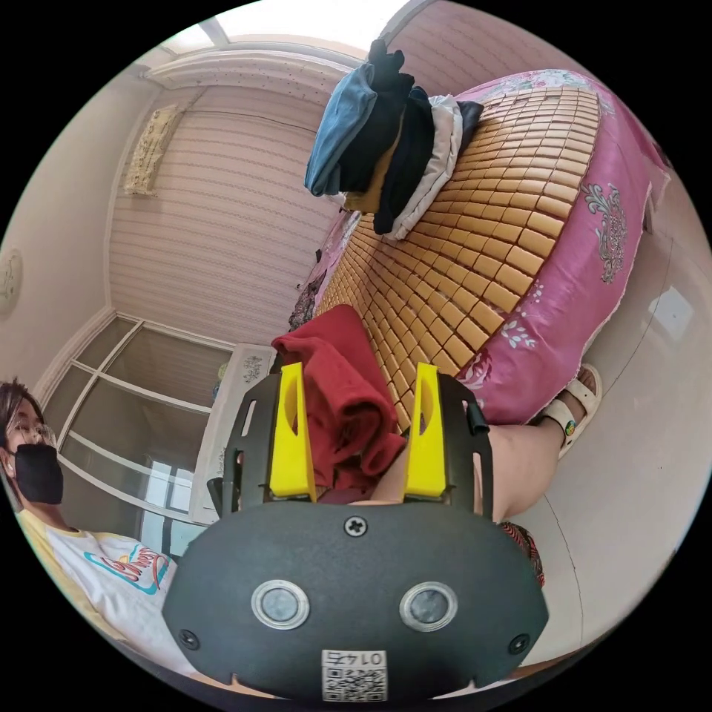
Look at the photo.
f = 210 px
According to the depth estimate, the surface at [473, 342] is 0.20 meters from the camera.
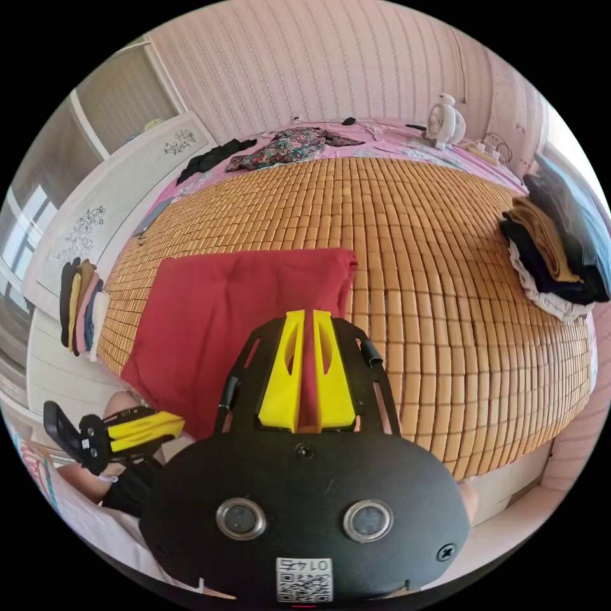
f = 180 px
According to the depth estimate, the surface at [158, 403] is 0.23 meters from the camera.
